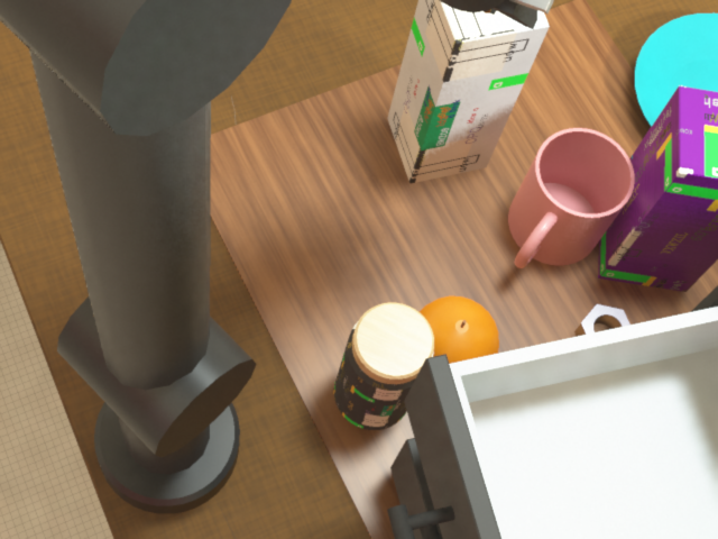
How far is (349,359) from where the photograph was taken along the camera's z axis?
80.0 centimetres

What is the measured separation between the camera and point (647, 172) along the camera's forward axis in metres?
0.872

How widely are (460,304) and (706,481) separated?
0.242 m

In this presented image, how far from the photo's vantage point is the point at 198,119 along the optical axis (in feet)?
1.367

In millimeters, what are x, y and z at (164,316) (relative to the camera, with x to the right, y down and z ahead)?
(-94, 22, 550)

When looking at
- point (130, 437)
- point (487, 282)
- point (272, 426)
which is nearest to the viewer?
point (130, 437)

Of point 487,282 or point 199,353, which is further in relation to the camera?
point 487,282

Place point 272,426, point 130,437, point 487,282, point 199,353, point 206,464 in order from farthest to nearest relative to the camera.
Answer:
point 487,282 → point 272,426 → point 206,464 → point 130,437 → point 199,353

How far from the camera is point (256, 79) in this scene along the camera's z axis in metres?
1.011

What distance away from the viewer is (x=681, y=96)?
2.704ft

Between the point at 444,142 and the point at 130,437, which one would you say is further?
the point at 444,142

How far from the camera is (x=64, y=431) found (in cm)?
163.1

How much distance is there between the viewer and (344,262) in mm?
946

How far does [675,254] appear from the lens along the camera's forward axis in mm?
910

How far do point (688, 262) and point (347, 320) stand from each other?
0.278 meters

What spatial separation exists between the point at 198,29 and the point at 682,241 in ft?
2.073

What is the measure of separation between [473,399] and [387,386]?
0.341ft

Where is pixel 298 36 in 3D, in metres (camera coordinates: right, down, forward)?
(-0.054, -0.210, 1.035)

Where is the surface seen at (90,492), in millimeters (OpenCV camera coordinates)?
(-375, 311, 1600)

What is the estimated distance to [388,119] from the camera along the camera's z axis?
1.003 metres

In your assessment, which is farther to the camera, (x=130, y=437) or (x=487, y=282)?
(x=487, y=282)

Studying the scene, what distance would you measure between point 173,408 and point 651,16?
67.0 centimetres

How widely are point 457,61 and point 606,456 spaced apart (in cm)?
29.8
